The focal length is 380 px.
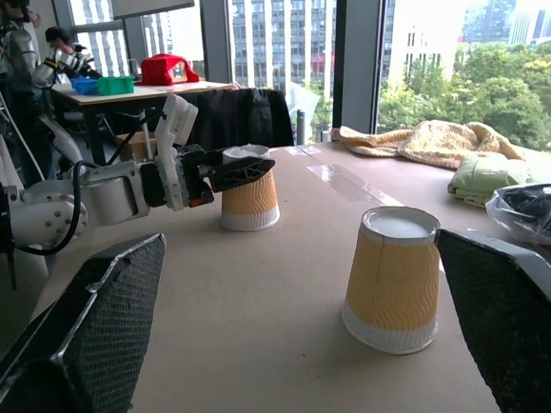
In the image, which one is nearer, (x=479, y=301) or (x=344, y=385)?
(x=479, y=301)

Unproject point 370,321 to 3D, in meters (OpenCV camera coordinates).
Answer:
(0.067, 0.080, 0.266)

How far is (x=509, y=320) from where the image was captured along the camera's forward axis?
7.3 cm

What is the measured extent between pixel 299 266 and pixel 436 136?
447 millimetres

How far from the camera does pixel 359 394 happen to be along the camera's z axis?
232 mm

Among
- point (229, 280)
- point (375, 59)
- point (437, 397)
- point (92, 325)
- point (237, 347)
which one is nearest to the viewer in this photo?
point (92, 325)

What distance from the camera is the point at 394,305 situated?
0.834ft

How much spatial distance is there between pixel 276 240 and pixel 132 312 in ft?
1.105

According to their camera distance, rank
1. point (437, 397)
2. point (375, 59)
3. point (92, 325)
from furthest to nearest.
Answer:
point (375, 59) → point (437, 397) → point (92, 325)

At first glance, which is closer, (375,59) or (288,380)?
(288,380)

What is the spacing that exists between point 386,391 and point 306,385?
49 millimetres

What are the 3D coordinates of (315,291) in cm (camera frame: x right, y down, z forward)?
(3.5, 7.4, 32.9)

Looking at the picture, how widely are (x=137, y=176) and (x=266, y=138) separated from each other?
646 mm

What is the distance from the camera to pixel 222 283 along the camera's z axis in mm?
345

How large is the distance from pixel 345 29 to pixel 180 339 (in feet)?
3.445

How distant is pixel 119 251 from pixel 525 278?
0.080 metres

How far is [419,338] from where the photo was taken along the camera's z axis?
10.08 inches

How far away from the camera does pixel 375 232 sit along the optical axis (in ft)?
0.833

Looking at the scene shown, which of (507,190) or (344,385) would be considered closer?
(344,385)

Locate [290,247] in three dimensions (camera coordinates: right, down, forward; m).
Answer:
(0.016, 0.043, 0.398)

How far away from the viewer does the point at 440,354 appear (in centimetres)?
25.7

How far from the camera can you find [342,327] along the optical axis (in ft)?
0.936

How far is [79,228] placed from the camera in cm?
35.4
